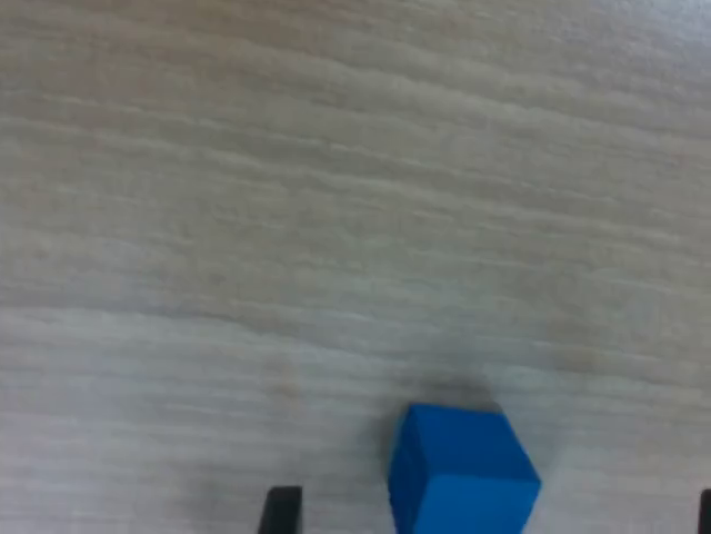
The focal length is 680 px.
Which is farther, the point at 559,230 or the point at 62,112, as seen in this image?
the point at 559,230

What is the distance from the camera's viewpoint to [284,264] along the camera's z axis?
147 millimetres

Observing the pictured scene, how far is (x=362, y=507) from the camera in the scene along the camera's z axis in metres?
0.18

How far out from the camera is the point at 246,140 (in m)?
0.14

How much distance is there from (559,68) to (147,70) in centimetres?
8.0

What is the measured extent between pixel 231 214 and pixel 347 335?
0.04 m

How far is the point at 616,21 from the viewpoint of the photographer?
0.13 metres

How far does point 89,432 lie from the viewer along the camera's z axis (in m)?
0.16

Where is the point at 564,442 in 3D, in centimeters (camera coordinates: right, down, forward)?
(5.4, 4.4, 17.6)

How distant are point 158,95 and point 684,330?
0.431ft

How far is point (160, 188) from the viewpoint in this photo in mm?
137

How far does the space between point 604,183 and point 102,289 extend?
110 millimetres

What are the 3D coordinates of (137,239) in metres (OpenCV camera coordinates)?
(-0.045, -0.006, 0.141)

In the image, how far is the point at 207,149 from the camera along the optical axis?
5.32 inches

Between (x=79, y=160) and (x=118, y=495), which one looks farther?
(x=118, y=495)

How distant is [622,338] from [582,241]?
0.03 metres

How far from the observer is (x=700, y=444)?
181 mm

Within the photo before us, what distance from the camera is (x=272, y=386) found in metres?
0.16

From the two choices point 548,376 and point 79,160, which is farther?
point 548,376

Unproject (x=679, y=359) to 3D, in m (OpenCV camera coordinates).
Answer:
(0.080, 0.022, 0.169)

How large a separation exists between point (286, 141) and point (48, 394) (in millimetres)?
78
